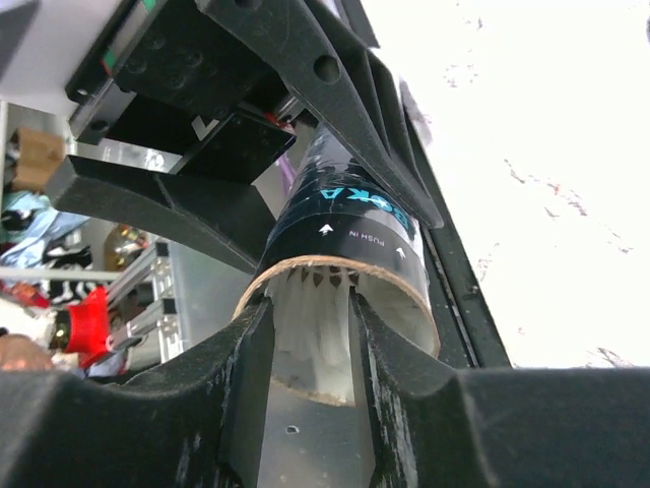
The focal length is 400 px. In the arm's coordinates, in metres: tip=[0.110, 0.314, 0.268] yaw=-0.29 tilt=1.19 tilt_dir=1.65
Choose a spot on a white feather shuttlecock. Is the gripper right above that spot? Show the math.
White feather shuttlecock: at (312, 363)
Where the gripper would land: (350, 300)
Offset right in the picture ~ -0.006 m
Offset up in the picture ~ -0.024 m
Picture right, in the arm's axes = (cos(yaw), sin(yaw)) = (cos(-0.29), sin(-0.29)) = (0.958, -0.286)
Picture up, in the arm's axes = (-sin(yaw), cos(yaw)) = (0.286, 0.958)
Move = offset right * picture right + offset up * picture up = -0.006 * (0.958, -0.286) + (-0.024) * (0.286, 0.958) = (-0.013, -0.021) m
New position = tip + move = (0.110, 0.314) + (-0.013, -0.021) = (0.097, 0.293) m
Distance to move = sqrt((-0.013)**2 + (-0.021)**2) = 0.025 m
Lined up (within 0.02 m)? 0.025 >= 0.02, so no
